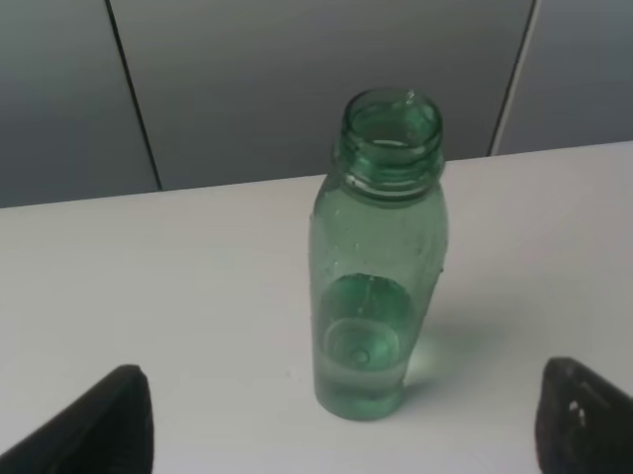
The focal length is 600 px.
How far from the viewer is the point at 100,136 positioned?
24.16 inches

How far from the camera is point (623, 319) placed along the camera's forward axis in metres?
0.444

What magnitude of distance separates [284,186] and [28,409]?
0.871 feet

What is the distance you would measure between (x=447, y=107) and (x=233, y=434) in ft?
1.443

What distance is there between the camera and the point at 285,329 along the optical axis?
433mm

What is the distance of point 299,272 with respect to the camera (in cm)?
47.0

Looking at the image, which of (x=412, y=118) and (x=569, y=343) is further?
(x=569, y=343)

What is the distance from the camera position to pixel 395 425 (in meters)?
0.384

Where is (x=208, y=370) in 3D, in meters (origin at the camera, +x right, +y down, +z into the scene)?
(-0.072, 0.093, 0.408)

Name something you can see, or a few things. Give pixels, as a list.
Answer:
- bottle (381, 267)

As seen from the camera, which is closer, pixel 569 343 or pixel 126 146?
pixel 569 343

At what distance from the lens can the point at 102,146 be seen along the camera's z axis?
2.041 feet

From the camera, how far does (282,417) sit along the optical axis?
38.6 cm

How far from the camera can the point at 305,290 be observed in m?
0.457

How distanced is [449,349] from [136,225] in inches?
10.54

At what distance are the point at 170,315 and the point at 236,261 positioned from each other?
6.8cm

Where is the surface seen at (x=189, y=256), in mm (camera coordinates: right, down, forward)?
(-100, 18, 478)

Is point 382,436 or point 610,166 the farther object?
point 610,166
